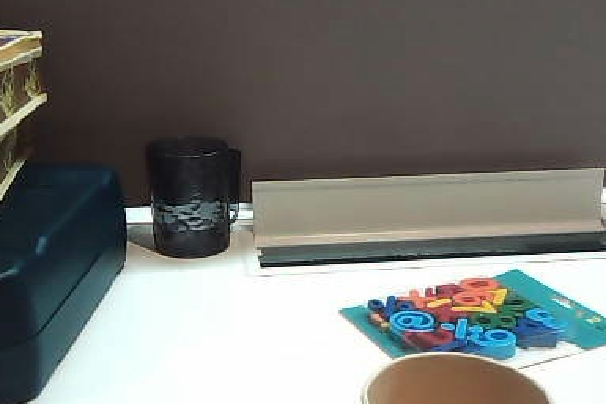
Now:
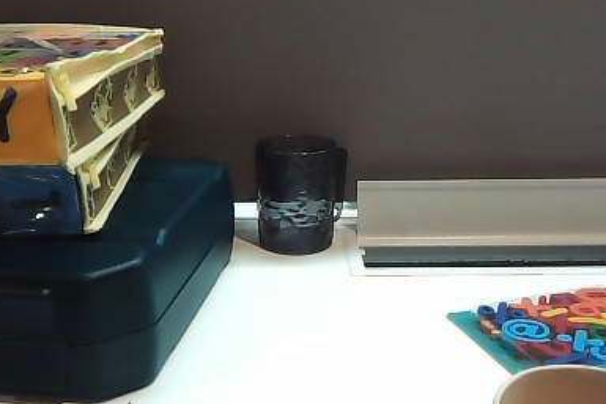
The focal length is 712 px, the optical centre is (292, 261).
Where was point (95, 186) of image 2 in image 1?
out of view
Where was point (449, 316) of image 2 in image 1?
[341, 312]
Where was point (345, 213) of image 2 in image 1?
[242, 214]
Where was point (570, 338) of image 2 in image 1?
[453, 327]
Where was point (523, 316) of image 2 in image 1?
[410, 308]
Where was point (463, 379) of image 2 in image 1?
[353, 372]
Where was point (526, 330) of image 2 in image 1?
[412, 322]
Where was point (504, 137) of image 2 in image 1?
[392, 135]
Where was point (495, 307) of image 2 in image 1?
[383, 300]
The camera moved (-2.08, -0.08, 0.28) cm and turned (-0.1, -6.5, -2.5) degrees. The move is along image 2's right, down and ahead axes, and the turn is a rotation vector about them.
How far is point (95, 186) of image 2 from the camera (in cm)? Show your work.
Match in image 1: out of view, so can't triangulate
Depth by eye: about 46.5 cm
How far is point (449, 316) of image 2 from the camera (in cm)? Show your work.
Match in image 1: (341, 312)
Lens distortion: small
Corrected for the turn = (341, 312) rotated by (0.1, 6.5, 2.5) degrees = (421, 315)
Shift in x = 421 - 449 = -28 px
Pixels from centre = 421 - 292 = 129 px
Depth = (focal length * move right - pixels from centre * move ahead) / shift = (712 * (-2.08) - 129 * 0.28) / (-28) = (-1480.96 - 36.12) / (-28) = -1517.08 / (-28) = 54.2 cm
